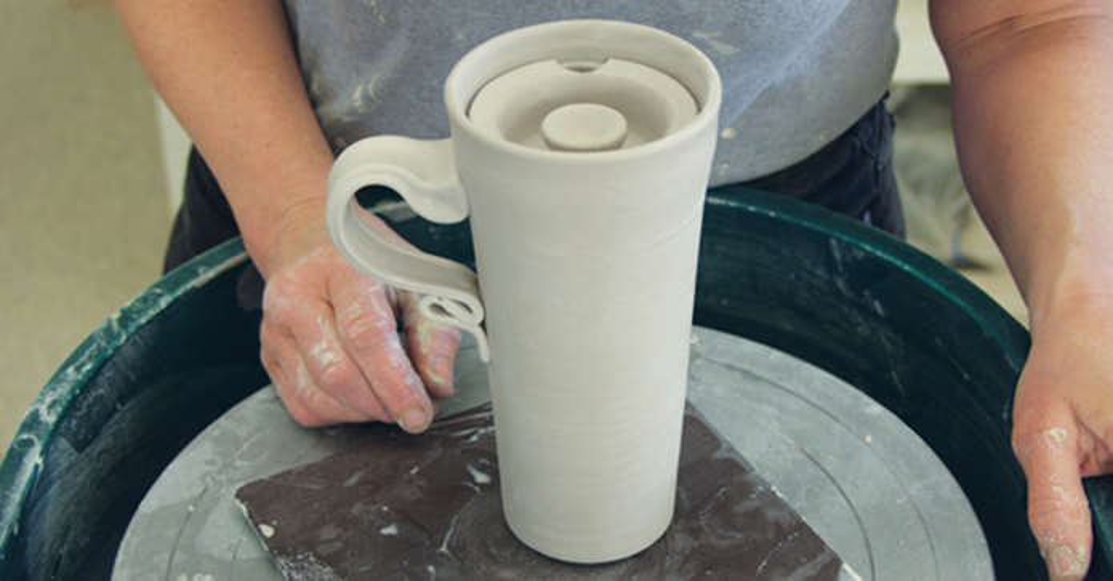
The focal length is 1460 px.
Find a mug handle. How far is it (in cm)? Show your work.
Position in the image: (425, 199)
Edges: (362, 140), (484, 362)
Size in pixels = √((484 − 362)² + (362 − 140)²) = 253 px
Physical size ≈ 9.5 cm
Depth = focal length × physical size / size in pixels = 1460 × 9.5 / 253 = 54.8 cm
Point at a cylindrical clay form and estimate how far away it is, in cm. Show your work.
Position in the image: (562, 261)
Edges: (538, 26), (591, 559)
Size in pixels = √((591 − 538)² + (559 − 26)²) = 536 px
Physical size ≈ 20.2 cm
Depth = focal length × physical size / size in pixels = 1460 × 20.2 / 536 = 55.0 cm
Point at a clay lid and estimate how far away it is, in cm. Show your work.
Position in the image: (583, 106)
Edges: (470, 108), (695, 104)
Size in pixels = √((695 − 470)² + (108 − 104)²) = 225 px
Physical size ≈ 8.5 cm
Depth = focal length × physical size / size in pixels = 1460 × 8.5 / 225 = 55.2 cm
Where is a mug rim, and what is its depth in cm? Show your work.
Position in the image: (585, 48)
Edges: (447, 80), (716, 74)
Size in pixels = √((716 − 447)² + (80 − 74)²) = 269 px
Physical size ≈ 10.2 cm
Depth = focal length × physical size / size in pixels = 1460 × 10.2 / 269 = 55.4 cm
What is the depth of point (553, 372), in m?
0.56
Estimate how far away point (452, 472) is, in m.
0.68
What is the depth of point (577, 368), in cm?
56.0
